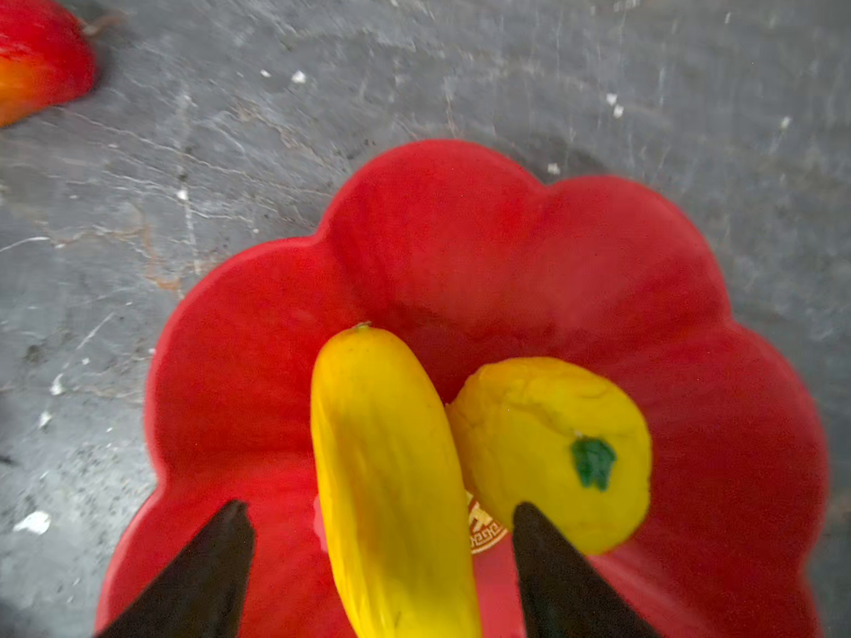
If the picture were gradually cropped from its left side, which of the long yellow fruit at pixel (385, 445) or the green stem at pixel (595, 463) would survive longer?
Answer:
The green stem
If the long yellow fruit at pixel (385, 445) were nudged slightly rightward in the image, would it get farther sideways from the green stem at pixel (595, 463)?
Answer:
No
